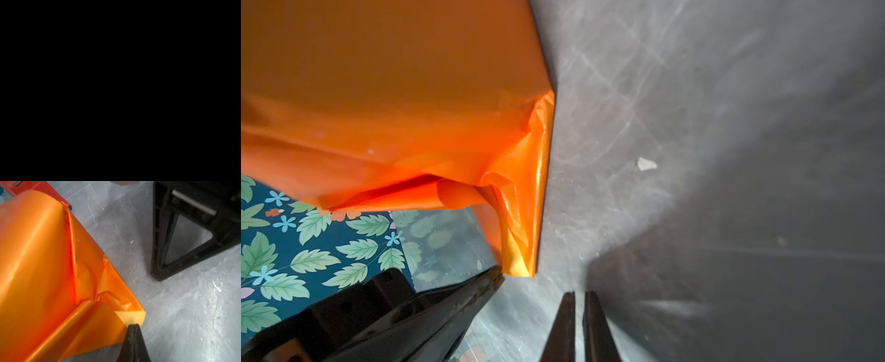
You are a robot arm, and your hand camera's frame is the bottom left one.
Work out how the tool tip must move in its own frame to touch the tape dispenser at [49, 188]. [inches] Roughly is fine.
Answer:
6 inches left, 5 inches up and 6 inches forward
